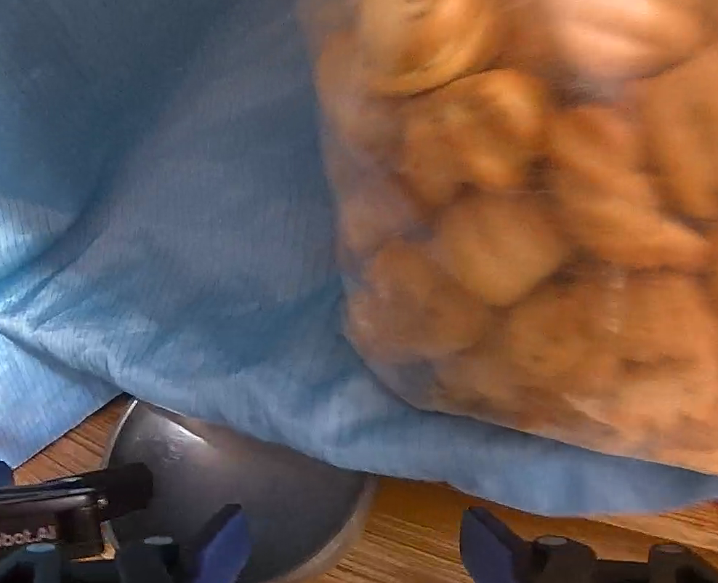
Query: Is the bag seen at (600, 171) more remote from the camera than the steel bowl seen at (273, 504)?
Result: Nope.
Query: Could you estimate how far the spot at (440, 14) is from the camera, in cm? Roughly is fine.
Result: 8
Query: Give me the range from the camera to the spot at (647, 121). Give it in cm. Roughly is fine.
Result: 7
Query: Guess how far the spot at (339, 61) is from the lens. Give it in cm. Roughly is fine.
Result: 10
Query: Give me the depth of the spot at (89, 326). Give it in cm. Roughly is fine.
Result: 24
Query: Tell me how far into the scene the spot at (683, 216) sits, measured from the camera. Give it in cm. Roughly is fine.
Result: 7
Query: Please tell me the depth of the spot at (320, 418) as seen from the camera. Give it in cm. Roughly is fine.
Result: 16
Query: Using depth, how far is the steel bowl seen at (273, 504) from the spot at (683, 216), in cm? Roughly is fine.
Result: 16
